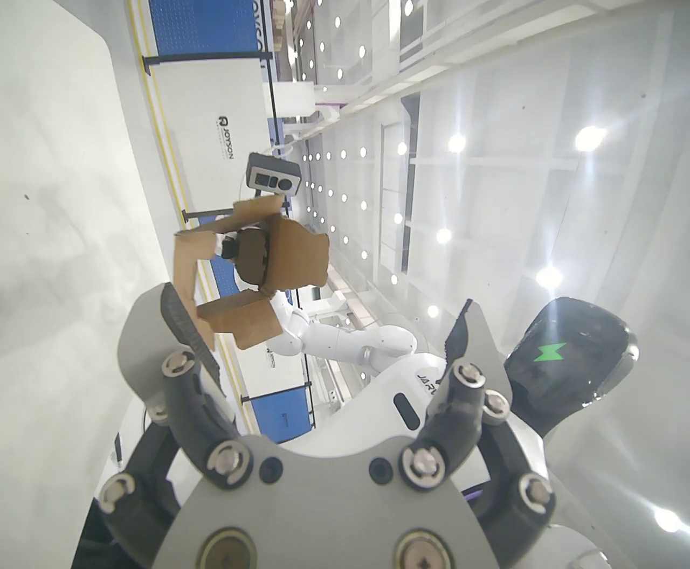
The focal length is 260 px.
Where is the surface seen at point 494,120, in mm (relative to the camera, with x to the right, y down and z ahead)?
(2542, -2614, 3813)

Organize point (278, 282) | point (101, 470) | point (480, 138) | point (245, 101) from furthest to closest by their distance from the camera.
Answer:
point (480, 138) → point (245, 101) → point (101, 470) → point (278, 282)

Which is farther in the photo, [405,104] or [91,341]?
[405,104]

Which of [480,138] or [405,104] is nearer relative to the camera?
[480,138]

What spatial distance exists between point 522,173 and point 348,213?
14.902ft

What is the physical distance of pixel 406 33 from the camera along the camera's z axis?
4.397m

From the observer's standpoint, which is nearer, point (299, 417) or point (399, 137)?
point (299, 417)

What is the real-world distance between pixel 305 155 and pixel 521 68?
5734mm

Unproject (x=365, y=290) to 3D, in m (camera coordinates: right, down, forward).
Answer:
(1.032, 0.040, 7.434)

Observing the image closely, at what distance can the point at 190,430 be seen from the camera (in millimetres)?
63

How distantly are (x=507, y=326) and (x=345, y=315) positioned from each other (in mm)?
3960

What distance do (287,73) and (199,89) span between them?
4.585m

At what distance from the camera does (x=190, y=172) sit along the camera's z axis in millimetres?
2638

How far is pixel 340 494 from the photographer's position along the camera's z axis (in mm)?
52

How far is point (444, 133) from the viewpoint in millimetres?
4588

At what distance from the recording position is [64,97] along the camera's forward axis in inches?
12.87

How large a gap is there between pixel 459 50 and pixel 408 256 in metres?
3.698

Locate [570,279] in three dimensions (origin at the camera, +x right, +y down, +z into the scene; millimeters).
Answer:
(3320, -138, 3396)

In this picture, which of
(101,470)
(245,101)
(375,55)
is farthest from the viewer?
(375,55)

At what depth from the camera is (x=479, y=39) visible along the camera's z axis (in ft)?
10.667

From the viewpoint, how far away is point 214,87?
2.362 metres

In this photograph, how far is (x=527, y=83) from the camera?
330.9 cm

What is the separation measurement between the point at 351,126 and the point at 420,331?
5591 millimetres
